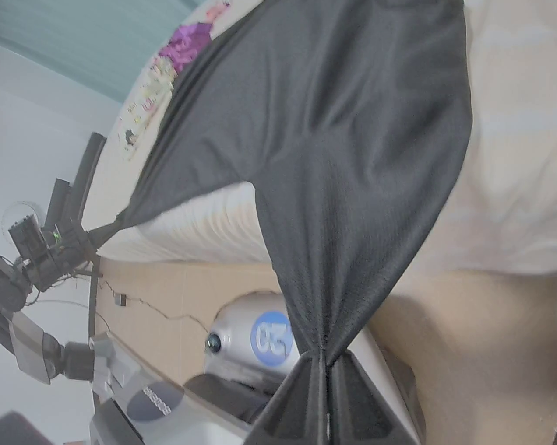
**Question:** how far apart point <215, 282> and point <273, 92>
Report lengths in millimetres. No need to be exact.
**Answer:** I'd say 854 mm.

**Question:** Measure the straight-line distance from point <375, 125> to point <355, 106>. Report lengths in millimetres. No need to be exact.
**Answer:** Roughly 29 mm.

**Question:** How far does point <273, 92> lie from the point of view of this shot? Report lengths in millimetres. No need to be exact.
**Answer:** Point <273, 92> sits about 235 mm away.

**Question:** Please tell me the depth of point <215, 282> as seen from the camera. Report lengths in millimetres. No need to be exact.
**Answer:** Around 945 mm.

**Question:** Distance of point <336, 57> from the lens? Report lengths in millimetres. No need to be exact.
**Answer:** Looks like 176 mm.

